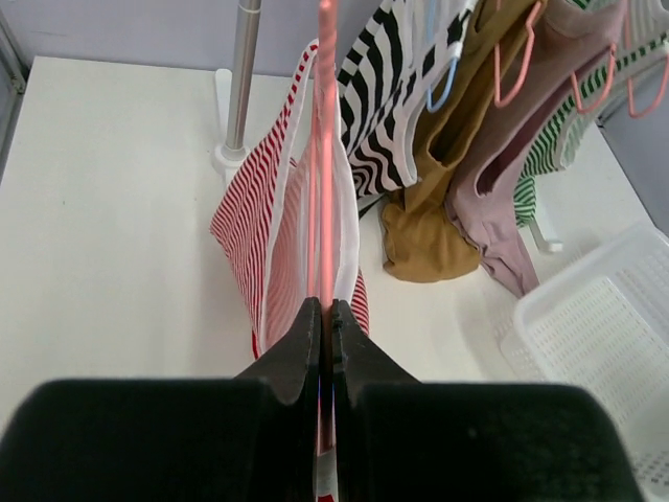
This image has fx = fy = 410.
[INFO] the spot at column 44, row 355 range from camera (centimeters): 45.5
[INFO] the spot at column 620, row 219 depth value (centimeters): 77.4
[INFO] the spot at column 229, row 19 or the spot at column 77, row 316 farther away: spot at column 229, row 19
